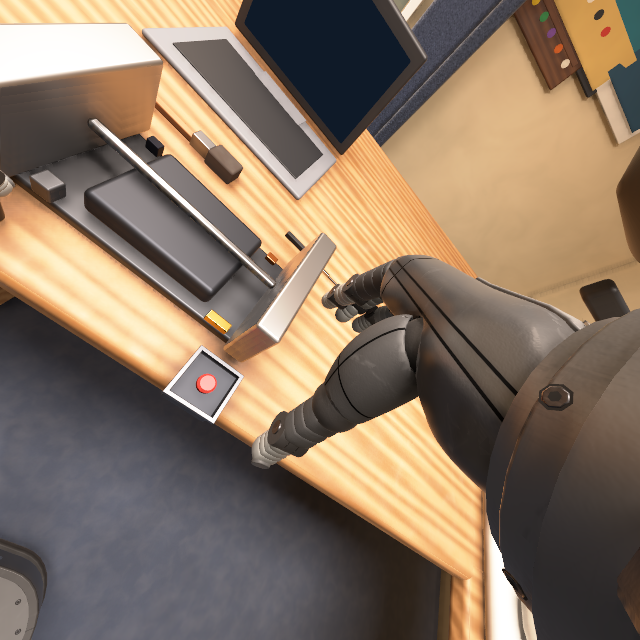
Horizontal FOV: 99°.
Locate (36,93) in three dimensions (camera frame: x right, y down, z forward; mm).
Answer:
(-292, -234, 281)

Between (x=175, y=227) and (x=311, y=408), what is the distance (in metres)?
0.399

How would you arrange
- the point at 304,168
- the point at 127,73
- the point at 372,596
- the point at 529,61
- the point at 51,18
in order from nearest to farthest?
the point at 127,73 < the point at 51,18 < the point at 304,168 < the point at 372,596 < the point at 529,61

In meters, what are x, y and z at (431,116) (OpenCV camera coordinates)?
(0.767, -1.399, 1.872)

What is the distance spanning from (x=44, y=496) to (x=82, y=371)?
363mm

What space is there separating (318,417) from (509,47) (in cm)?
239.5

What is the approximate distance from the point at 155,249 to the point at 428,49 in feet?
6.414

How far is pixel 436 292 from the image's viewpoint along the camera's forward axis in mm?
78

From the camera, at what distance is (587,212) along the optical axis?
1.933 metres

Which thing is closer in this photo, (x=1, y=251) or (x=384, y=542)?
(x=1, y=251)

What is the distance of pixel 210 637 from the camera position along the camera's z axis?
90.4 centimetres

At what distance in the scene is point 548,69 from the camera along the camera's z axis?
1.517m

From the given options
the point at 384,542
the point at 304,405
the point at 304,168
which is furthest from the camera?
the point at 384,542

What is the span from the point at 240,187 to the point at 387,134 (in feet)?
5.465

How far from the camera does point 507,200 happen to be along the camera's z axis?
2054 mm

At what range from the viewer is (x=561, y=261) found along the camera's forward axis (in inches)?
87.12

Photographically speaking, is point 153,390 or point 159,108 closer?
point 159,108

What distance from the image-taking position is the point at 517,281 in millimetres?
2456

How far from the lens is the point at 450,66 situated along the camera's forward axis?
148.8 centimetres

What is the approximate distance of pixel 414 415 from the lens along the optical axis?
698 millimetres

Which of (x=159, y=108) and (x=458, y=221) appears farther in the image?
(x=458, y=221)

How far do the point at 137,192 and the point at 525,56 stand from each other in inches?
88.96

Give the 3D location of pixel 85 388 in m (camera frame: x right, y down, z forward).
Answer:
(-0.790, 0.231, 0.917)
